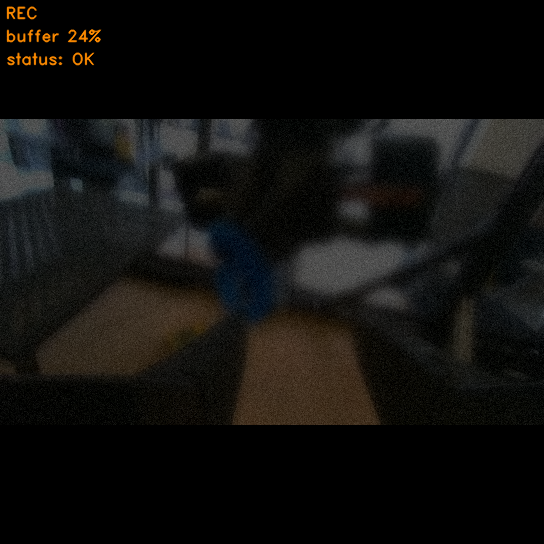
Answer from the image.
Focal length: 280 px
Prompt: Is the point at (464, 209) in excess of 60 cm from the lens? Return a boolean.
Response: true

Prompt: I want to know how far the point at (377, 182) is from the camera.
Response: It's roughly 16.7 cm from the lens.

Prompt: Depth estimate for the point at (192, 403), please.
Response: About 5.4 cm from the camera.

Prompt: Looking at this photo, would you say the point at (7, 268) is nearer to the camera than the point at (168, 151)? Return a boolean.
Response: true

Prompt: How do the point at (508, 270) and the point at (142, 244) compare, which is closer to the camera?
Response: The point at (142, 244), it seems.

